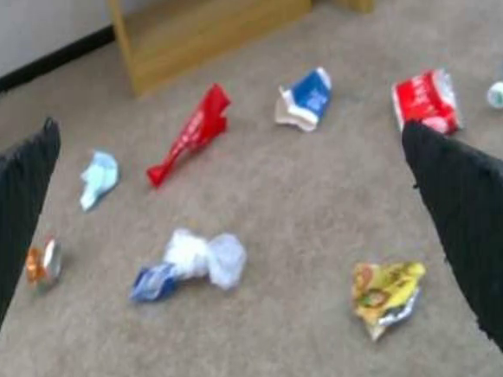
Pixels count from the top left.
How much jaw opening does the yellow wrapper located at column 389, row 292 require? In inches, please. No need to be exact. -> 3
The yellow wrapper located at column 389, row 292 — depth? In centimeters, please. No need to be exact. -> 53
